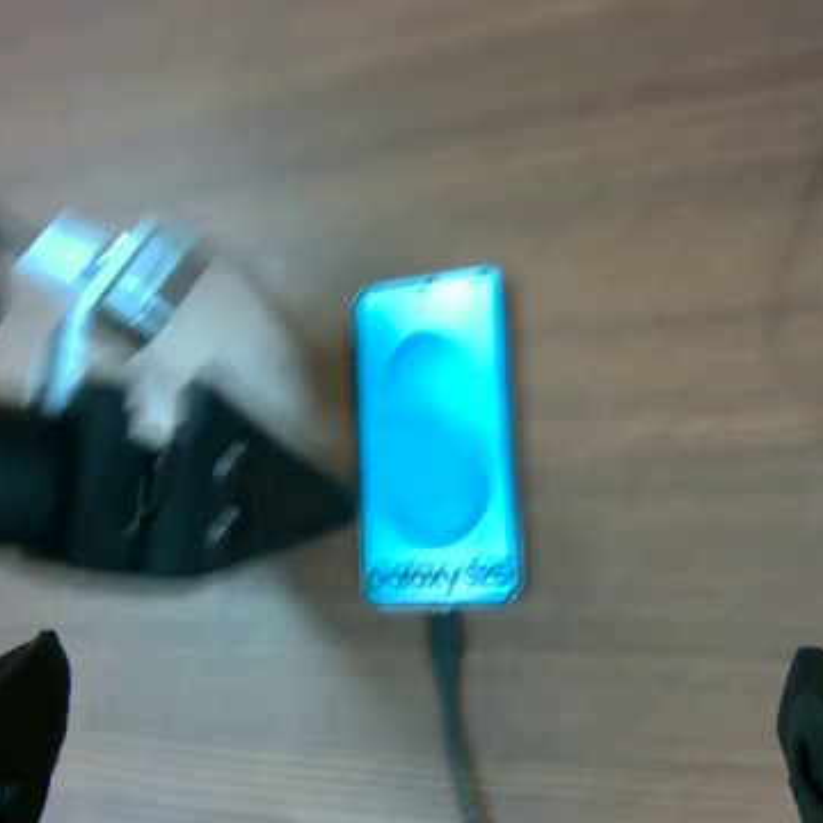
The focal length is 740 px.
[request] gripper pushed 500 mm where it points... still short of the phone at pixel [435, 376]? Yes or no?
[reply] No
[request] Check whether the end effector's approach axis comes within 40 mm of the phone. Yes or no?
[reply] No
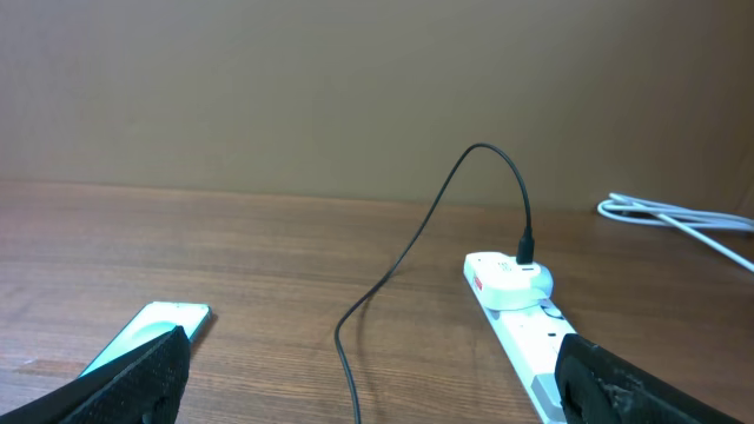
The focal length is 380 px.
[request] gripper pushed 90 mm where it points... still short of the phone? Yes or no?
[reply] Yes
